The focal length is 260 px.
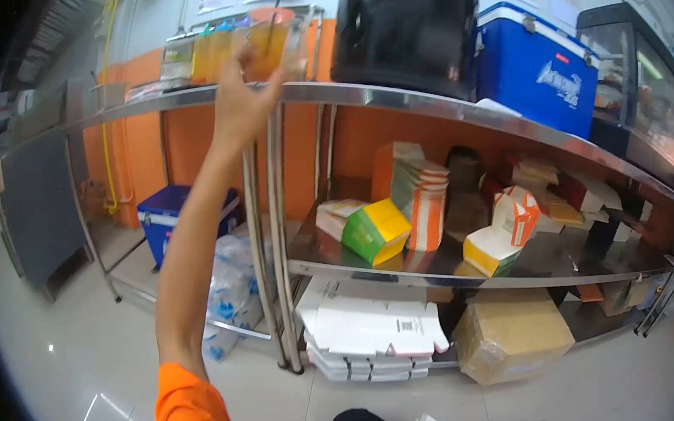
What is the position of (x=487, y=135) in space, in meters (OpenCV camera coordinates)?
(0.570, -0.295, 0.825)

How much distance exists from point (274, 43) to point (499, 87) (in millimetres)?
632

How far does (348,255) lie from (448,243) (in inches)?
19.75

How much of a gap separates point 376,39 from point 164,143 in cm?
135.8

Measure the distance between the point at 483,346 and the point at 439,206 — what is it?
415mm

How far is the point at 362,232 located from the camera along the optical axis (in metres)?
0.545

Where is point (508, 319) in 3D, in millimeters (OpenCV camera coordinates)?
(497, 326, 573)

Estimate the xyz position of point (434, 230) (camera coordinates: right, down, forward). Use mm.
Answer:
(239, 49, 596)

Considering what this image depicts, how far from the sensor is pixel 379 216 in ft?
1.741

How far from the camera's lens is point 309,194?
1.083 m

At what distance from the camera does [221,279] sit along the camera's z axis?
76.2 centimetres

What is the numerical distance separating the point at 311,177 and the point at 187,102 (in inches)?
31.37

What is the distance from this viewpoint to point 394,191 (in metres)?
0.640

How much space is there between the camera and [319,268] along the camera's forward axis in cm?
54.4

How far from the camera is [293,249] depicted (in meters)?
0.666

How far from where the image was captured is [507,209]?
0.481 m

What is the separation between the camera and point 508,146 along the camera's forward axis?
785 mm
